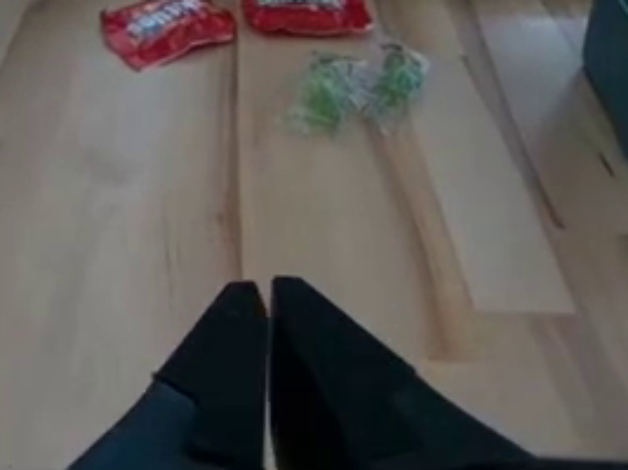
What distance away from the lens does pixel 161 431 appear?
6.4 cm

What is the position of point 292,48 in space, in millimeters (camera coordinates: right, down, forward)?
(-14, -113, 463)

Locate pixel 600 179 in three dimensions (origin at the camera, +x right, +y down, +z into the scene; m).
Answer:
(0.136, -0.028, 0.402)

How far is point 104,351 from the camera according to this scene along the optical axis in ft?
0.921

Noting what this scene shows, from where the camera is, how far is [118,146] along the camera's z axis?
37.2 cm

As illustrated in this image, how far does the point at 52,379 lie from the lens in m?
0.268

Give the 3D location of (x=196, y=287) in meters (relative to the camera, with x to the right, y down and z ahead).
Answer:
(-0.049, 0.022, 0.311)

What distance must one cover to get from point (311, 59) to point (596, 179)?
164 mm

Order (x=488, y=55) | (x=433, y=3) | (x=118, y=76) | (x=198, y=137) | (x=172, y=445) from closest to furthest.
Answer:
(x=172, y=445) → (x=198, y=137) → (x=118, y=76) → (x=488, y=55) → (x=433, y=3)

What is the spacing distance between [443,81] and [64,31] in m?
0.229

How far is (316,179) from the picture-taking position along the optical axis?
0.373m

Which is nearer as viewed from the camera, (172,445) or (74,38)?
(172,445)

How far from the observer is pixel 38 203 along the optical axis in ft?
1.095

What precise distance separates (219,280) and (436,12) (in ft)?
0.952

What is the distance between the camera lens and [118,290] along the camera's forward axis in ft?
0.994

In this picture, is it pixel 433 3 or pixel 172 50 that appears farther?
pixel 433 3

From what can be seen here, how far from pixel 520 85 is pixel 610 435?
0.232 m

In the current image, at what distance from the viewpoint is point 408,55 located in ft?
1.504

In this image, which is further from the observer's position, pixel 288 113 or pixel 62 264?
pixel 288 113

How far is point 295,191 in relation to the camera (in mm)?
365

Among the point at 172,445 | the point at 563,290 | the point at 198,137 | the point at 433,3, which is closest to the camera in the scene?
the point at 172,445

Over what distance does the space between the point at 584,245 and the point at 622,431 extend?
96 mm

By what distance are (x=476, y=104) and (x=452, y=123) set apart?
0.086 feet
